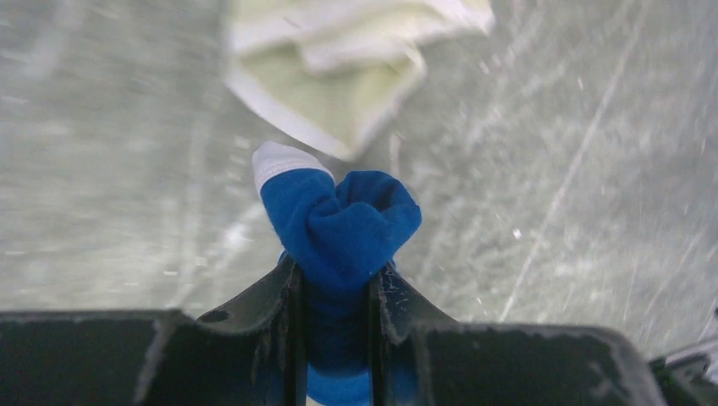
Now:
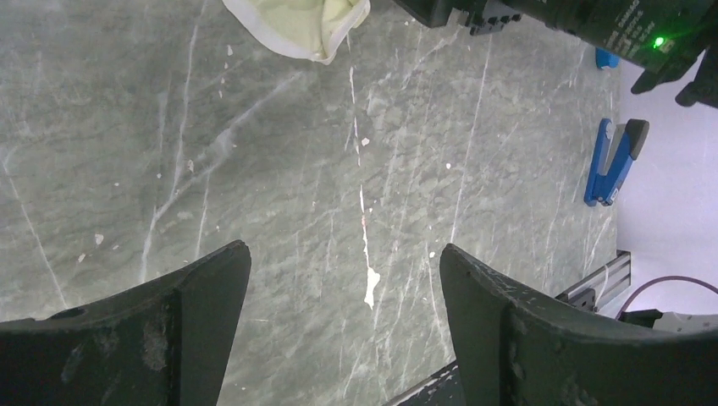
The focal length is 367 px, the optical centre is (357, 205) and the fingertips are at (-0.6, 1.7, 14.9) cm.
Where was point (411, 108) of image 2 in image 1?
[475, 174]
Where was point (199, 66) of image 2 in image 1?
[207, 163]
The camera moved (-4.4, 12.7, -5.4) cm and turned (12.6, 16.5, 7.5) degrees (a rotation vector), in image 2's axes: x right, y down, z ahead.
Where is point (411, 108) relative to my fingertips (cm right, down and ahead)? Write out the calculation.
In image 1: (475, 174)
Lens distortion: small
With the camera's turn undone = (475, 174) rotated by (-12.6, -16.5, -7.5) degrees = (366, 247)
Parallax in y = 247 − 108 = 139 px
Pixels from centre = 247 − 205 = 42 px
Depth = (focal length × move down − pixels from centre × move ahead) ÷ parallax = (367 × 12.7 − 42 × (-5.4)) ÷ 139 = (4660.9 − (-226.8)) ÷ 139 = 4887.7 ÷ 139 = 35.2 cm
Right of the camera = (x − centre x) × depth ÷ focal length = (411 − 357) × 35.2 ÷ 367 = 5.2 cm
Down from the camera = (y − centre y) × depth ÷ focal length = (108 − 205) × 35.2 ÷ 367 = -9.3 cm
From the fingertips = (right, down, depth) − fingertips = (5.2, -9.3, 35.2) − (-0.6, 1.7, 14.9) = (5.8, -11.0, 20.3) cm
Would the fingertips close on that exact spot? no
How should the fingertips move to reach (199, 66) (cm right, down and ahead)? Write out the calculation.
In image 1: (207, 163)
Lens distortion: small
With the camera's turn undone = (207, 163) rotated by (-12.6, -16.5, -7.5) degrees = (62, 276)
Parallax in y = 276 − 66 = 210 px
Pixels from centre = 276 − 205 = 71 px
Depth = (focal length × move down − pixels from centre × move ahead) ÷ parallax = (367 × 12.7 − 71 × (-5.4)) ÷ 210 = (4660.9 − (-383.4)) ÷ 210 = 5044.3 ÷ 210 = 24.0 cm
Right of the camera ≈ -10.5 cm
Down from the camera ≈ -9.2 cm
From the fingertips = (right, down, depth) − fingertips = (-10.5, -9.2, 24.0) − (-0.6, 1.7, 14.9) = (-9.9, -10.9, 9.1) cm
Would the fingertips close on that exact spot? no
